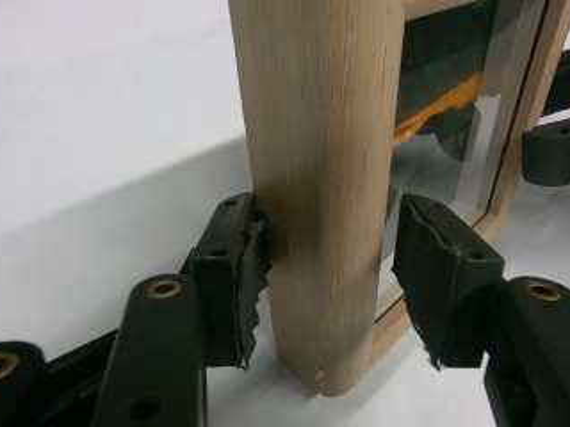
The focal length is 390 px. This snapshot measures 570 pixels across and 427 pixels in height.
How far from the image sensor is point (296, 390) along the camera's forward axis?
0.423 feet

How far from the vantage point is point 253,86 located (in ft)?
0.242

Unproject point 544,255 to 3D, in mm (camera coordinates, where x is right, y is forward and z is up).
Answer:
(130, 190, -21)

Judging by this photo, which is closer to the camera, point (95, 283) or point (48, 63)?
point (95, 283)

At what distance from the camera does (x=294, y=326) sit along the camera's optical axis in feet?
0.334

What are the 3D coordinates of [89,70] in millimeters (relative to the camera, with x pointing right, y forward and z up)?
(-103, 205, 76)

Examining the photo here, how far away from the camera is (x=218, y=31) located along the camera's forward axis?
254 mm

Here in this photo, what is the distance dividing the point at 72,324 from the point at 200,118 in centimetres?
11.5

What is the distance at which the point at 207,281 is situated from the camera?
7.2cm

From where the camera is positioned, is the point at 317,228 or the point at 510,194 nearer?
the point at 317,228

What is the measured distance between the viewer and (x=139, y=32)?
0.235 meters

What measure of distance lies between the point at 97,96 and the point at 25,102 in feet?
0.101

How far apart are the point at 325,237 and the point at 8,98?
0.597 ft

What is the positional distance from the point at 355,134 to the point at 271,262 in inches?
1.68

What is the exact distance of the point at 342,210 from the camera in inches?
2.88

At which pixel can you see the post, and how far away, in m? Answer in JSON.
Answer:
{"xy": [321, 178], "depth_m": 0.071}

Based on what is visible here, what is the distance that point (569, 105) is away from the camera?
6.59 inches
